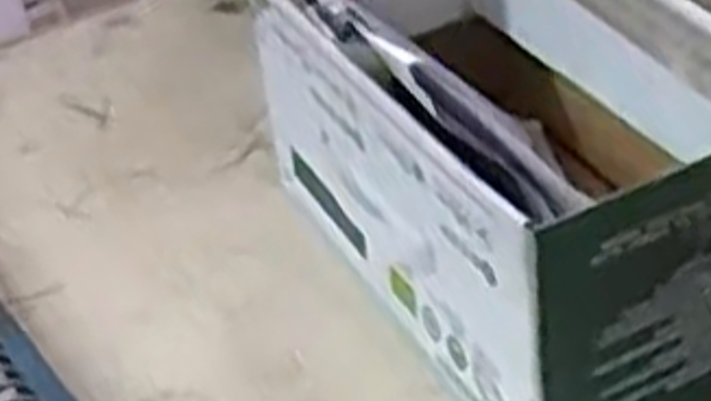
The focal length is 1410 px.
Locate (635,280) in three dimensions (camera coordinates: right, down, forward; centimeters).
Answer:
(10.8, 3.1, 53.7)

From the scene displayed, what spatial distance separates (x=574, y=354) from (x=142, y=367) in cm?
23.7

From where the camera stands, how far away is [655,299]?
1.801 ft

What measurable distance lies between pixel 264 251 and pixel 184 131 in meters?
0.133

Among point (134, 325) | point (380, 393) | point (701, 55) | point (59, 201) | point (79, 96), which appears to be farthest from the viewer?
point (79, 96)

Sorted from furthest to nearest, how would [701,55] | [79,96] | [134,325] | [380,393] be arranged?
[79,96] → [134,325] → [380,393] → [701,55]

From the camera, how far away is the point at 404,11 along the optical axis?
2.503 ft

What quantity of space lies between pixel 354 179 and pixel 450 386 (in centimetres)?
10.8

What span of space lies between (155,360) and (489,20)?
9.99 inches

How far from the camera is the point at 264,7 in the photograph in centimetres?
69.9

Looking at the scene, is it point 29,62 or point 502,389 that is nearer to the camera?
point 502,389

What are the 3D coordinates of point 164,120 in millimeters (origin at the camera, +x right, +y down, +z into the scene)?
(-116, -48, 857)

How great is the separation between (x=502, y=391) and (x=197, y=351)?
17.4cm

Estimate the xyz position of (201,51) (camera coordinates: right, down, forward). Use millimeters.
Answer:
(-101, -98, 928)

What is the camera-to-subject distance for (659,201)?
1.699 feet

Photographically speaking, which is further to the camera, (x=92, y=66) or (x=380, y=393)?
(x=92, y=66)

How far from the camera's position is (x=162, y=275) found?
2.448 feet

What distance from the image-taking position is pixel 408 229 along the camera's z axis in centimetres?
62.2

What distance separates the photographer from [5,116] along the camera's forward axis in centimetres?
88.2

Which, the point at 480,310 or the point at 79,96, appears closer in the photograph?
the point at 480,310

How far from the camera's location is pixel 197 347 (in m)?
0.695

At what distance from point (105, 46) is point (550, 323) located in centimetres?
49.9

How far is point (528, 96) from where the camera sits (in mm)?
786
